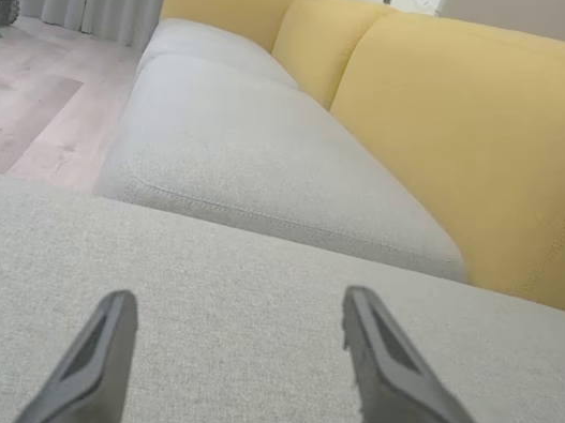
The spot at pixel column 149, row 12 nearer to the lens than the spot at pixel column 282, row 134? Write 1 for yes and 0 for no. 0
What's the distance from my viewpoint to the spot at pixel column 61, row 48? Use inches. 109.2 in
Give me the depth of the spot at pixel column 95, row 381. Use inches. 3.0 in
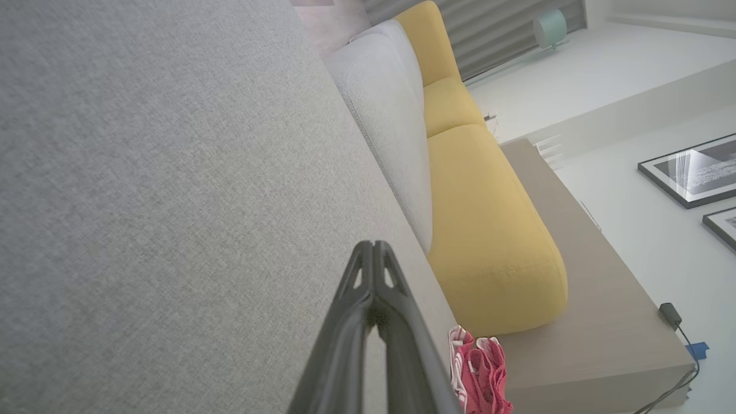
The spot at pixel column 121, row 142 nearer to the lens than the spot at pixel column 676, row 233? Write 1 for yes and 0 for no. 1
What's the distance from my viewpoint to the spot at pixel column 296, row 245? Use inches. 8.9 in
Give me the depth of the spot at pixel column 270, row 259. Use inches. 7.9 in
